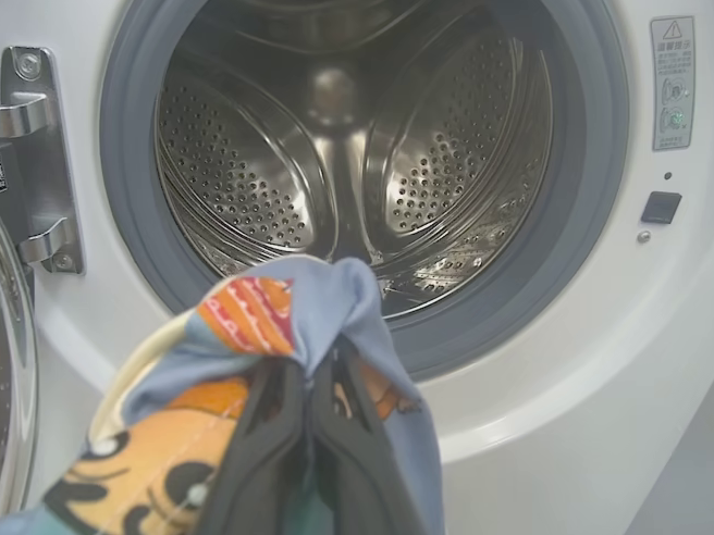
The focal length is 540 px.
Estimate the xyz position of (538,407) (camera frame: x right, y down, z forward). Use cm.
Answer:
(14.2, 11.0, 43.5)

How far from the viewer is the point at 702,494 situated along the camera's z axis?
29.86 inches

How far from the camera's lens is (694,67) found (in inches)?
12.85

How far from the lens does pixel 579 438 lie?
1.466 ft

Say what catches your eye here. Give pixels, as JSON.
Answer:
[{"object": "clothes", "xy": [139, 468]}]

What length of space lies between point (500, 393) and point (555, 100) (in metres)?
0.22

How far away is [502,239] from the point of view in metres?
0.42

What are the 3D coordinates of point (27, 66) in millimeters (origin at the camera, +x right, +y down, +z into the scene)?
(-180, -110, 275)

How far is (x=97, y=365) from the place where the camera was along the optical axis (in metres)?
0.37

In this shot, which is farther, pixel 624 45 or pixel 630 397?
pixel 630 397

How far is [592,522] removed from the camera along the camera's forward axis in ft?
1.66

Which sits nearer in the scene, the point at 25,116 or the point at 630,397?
the point at 25,116

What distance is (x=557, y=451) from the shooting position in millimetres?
452

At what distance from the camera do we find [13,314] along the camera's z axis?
0.18 m

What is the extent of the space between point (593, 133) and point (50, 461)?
44.0cm

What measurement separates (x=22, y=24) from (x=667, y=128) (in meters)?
0.38

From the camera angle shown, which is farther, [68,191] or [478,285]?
[478,285]

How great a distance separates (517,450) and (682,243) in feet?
0.66
